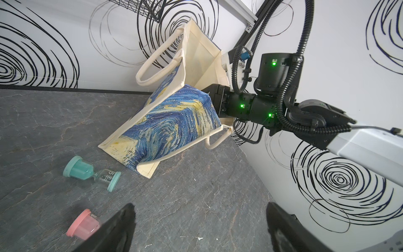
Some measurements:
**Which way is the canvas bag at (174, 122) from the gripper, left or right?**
left

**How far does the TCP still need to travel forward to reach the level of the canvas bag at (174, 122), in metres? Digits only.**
0.226

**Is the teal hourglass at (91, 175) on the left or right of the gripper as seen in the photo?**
left

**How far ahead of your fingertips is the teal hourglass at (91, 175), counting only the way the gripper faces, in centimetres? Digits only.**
17.7

